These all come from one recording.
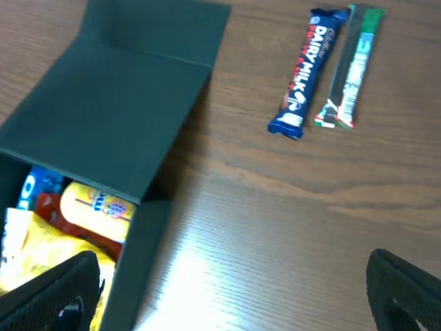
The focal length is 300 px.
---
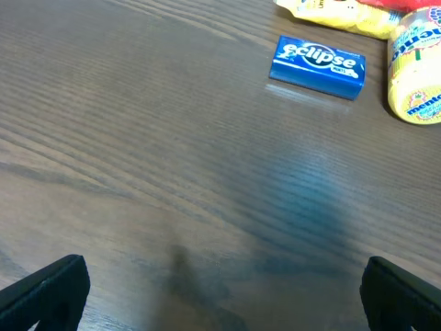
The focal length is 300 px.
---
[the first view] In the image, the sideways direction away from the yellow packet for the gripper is right.
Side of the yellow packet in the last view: right.
